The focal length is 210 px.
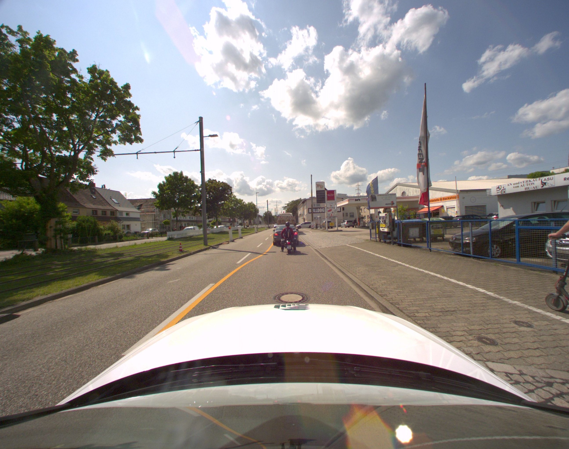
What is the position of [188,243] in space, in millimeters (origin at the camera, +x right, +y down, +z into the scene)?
(-10242, 2003, 21799)

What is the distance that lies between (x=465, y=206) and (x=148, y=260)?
3431 cm

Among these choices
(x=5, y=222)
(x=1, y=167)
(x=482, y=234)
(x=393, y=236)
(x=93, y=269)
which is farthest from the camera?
(x=5, y=222)

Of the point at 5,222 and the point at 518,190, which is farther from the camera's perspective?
the point at 5,222

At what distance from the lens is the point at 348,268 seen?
6.61m

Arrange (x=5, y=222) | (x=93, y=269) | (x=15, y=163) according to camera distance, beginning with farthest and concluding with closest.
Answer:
(x=5, y=222), (x=15, y=163), (x=93, y=269)

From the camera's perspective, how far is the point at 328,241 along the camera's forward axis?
16311mm

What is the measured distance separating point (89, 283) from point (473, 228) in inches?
456

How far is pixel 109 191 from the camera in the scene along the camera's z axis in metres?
46.0

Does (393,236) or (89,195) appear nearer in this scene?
(393,236)

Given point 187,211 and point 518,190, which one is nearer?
point 518,190

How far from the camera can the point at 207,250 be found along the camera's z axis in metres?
14.7

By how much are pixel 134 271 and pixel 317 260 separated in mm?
6919

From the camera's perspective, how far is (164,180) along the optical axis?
29.0 metres

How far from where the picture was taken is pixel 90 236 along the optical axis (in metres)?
26.1

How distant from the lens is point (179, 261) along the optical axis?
1007 centimetres

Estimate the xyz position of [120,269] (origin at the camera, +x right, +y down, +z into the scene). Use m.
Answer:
(-6.32, 1.73, 7.99)

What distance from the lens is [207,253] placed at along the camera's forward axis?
12438 millimetres

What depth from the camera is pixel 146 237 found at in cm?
3564

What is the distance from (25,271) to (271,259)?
422 inches

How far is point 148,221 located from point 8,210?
98.6 ft

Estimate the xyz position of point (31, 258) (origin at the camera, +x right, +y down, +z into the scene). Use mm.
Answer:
(-14067, 1879, 11630)

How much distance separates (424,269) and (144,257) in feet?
43.9
